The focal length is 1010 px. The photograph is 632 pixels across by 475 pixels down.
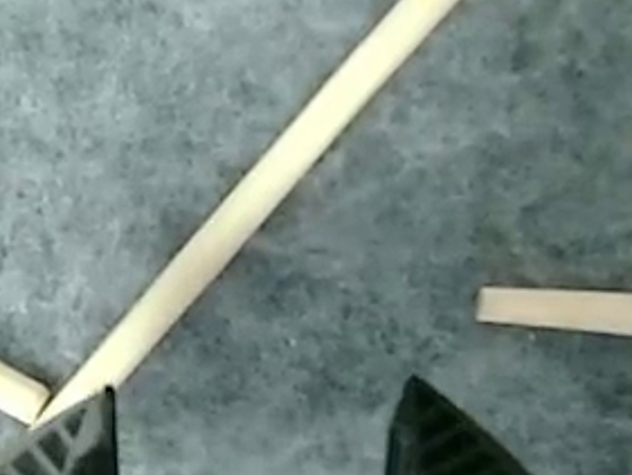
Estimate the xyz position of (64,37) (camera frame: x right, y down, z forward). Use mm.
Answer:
(-34, -27, 137)

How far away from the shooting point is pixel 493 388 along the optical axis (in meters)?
0.141

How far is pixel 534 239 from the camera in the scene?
140 mm

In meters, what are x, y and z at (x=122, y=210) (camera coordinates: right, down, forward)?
(-0.027, -0.004, 0.138)

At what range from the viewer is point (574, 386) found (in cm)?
14.1

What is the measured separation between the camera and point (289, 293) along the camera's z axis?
140 mm

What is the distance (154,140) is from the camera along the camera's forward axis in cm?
13.8

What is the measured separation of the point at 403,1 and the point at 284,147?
0.078 ft

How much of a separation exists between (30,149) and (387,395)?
6.0cm

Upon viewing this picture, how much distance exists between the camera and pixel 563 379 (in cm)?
14.1

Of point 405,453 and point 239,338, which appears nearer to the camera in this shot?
point 405,453

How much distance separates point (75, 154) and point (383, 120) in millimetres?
42

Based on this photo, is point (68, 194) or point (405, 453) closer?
point (405, 453)

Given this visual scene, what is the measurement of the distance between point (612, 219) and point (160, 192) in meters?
0.061

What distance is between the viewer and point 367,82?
135mm

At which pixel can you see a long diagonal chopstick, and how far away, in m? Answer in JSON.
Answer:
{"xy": [378, 46], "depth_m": 0.135}

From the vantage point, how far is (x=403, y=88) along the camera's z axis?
138mm
